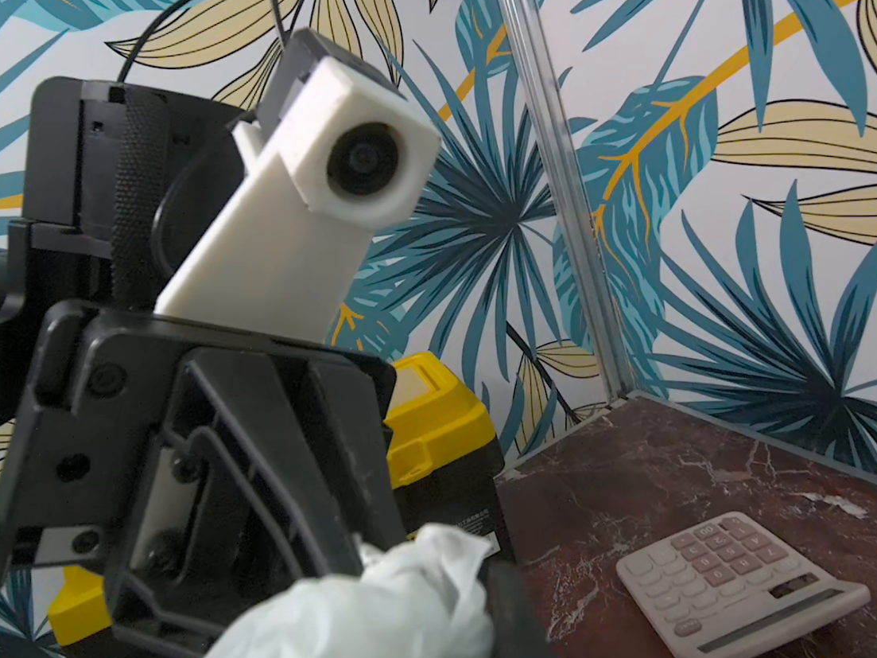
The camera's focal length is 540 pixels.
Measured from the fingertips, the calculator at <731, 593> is 374 mm away.
